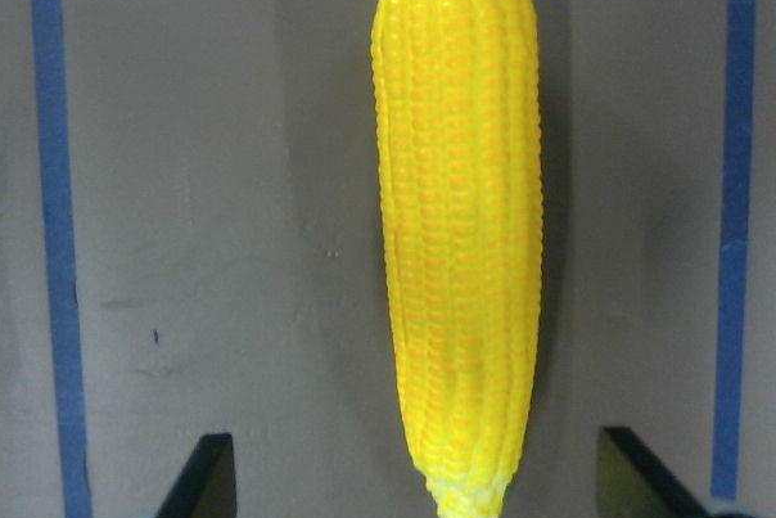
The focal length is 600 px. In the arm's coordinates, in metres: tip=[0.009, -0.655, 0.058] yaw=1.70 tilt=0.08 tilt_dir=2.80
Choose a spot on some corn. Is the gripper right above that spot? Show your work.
Corn: pixel (455, 22)
Going straight down, the gripper lands at: (405, 417)
Offset right in the image ≈ 0.014 m
Offset up in the image ≈ 0.113 m
Image right, in the arm's axes = (cos(yaw), sin(yaw)) = (cos(1.70), sin(1.70)) = (-0.129, 0.992)
Image up, in the arm's axes = (-sin(yaw), cos(yaw)) = (-0.992, -0.129)
Move = offset right × image right + offset up × image up = 0.014 × (-0.129, 0.992) + 0.113 × (-0.992, -0.129) = (-0.114, -0.001) m
Goal = tip + move = (0.009, -0.655) + (-0.114, -0.001) = (-0.105, -0.656) m
Length of the move = √((-0.114)² + (-0.001)²) = 0.114 m
Lined up (within 0.02 m)? 0.114 ≥ 0.02, so no
